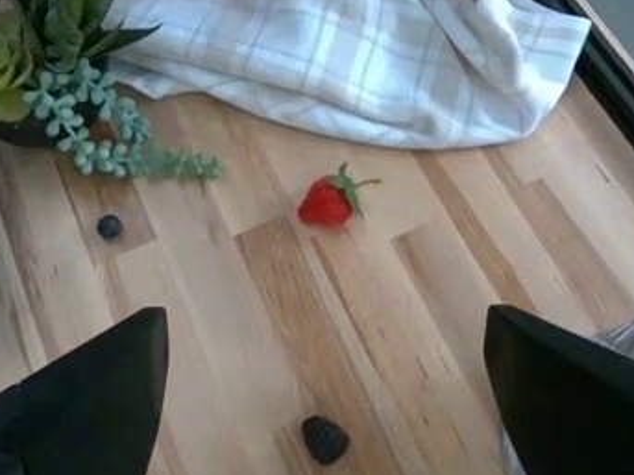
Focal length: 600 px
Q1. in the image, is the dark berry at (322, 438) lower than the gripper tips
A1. yes

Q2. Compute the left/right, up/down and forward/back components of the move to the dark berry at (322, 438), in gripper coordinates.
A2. 13 mm to the right / 168 mm down / 174 mm forward

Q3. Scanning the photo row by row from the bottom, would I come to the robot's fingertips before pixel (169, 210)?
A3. yes

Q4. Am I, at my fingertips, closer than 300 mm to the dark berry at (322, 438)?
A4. yes

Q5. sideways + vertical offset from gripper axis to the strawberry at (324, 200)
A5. 17 mm to the right / 57 mm down

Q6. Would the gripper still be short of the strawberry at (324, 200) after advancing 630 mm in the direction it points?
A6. no

